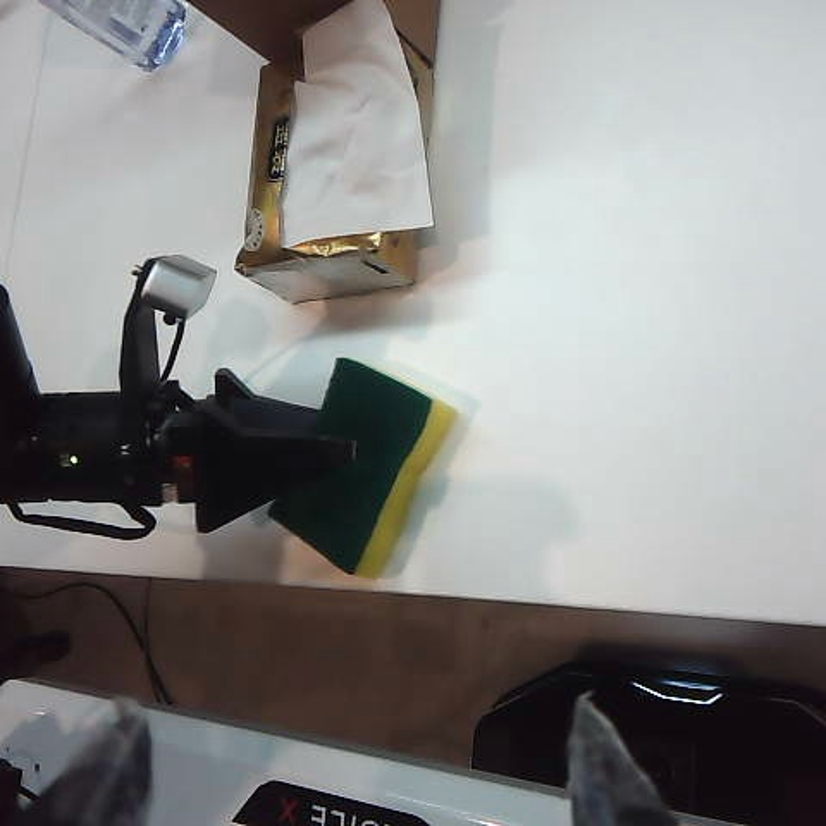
A gripper heading camera-right to come level with the sponge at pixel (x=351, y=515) halts here. Which error is this, overshot or stopped short?

overshot

To close the horizontal gap between the sponge and the gripper by moving only the sponge, should it be shifted left or right?

right

